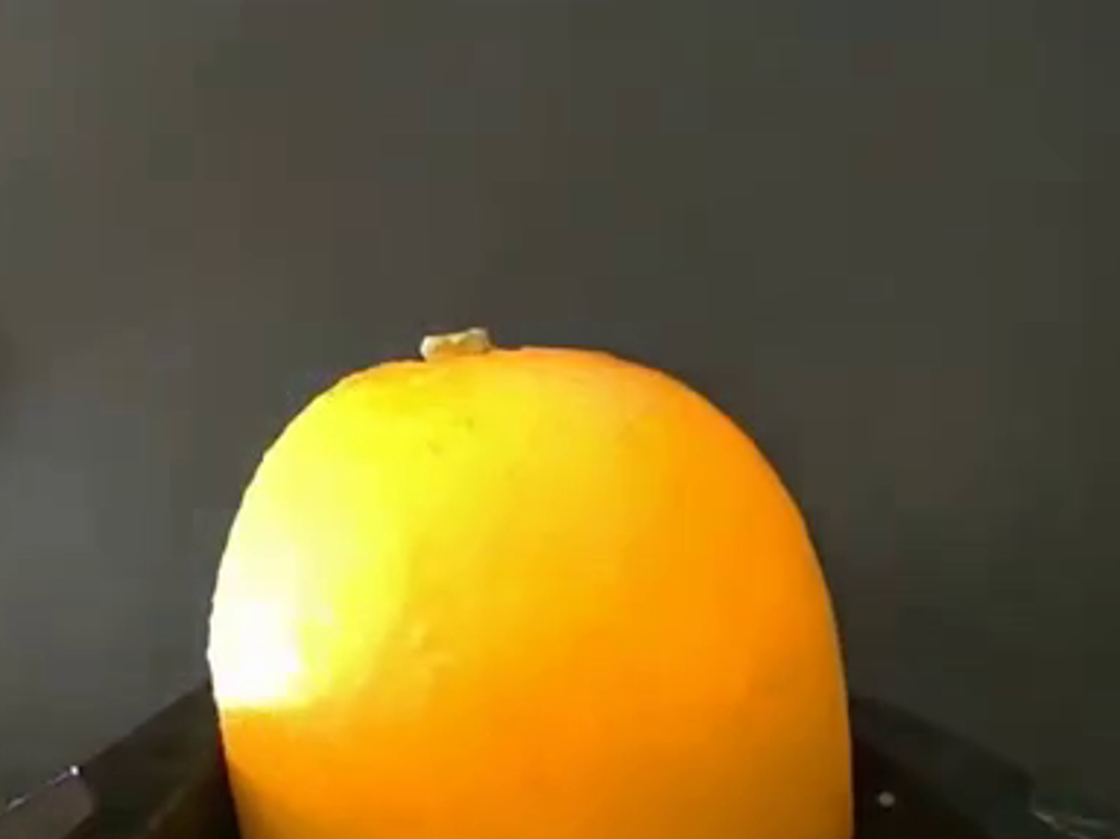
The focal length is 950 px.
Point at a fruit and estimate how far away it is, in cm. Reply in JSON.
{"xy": [530, 697], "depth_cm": 6.4}
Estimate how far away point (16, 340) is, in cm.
23.5
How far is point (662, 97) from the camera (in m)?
0.187
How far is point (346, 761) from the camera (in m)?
0.067
